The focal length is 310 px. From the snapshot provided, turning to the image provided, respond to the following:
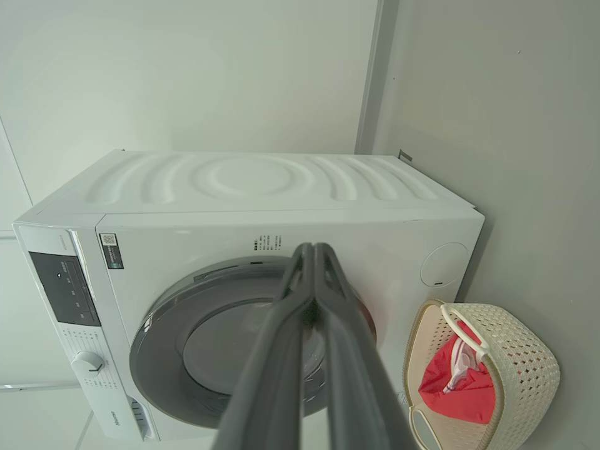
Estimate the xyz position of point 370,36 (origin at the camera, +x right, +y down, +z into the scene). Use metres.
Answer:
(0.214, -0.571, 0.964)

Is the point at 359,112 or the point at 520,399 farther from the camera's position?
the point at 359,112

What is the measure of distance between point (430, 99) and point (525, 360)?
0.717 metres

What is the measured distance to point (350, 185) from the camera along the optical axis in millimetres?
668

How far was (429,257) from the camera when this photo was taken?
60.0 cm

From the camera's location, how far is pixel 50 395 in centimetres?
131.4

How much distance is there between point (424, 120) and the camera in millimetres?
918

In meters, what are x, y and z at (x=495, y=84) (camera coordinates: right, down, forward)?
(0.404, -0.291, 0.643)

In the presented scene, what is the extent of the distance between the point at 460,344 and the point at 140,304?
2.018 ft

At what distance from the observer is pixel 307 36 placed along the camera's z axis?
93.6 centimetres

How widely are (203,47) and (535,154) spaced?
34.08 inches

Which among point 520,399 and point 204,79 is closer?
point 520,399

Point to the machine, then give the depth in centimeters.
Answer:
(253, 181), 63.9 centimeters

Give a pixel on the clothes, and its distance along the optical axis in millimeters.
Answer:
(453, 390), 535 millimeters

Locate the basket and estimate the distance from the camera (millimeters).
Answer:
(521, 362), 441 millimeters

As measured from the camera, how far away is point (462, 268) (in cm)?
62.6

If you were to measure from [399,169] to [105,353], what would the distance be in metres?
0.781

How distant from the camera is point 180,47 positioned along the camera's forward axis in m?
0.894

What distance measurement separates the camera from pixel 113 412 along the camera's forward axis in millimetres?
660

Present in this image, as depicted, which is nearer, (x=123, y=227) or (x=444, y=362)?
(x=123, y=227)
